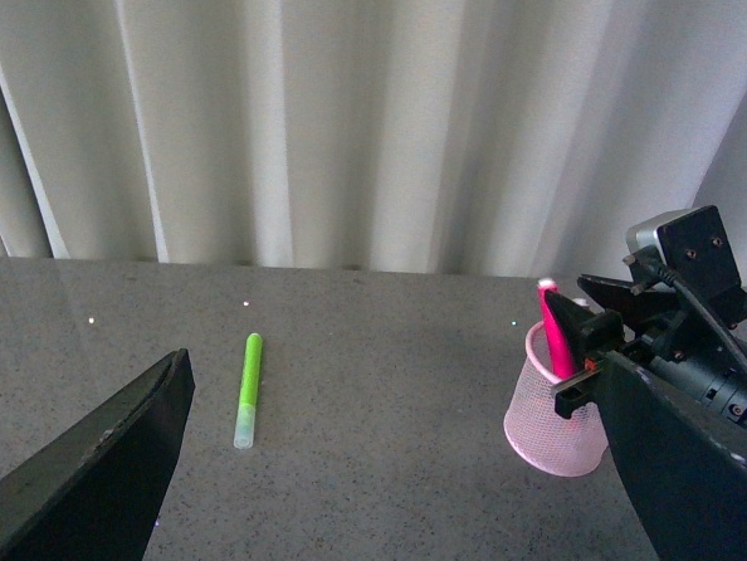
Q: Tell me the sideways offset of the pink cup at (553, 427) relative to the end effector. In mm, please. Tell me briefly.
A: 151 mm to the right, approximately.
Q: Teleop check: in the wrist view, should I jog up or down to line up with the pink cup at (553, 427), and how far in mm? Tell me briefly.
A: Roughly 227 mm down.
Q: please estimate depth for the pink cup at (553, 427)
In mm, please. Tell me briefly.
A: About 380 mm from the camera.
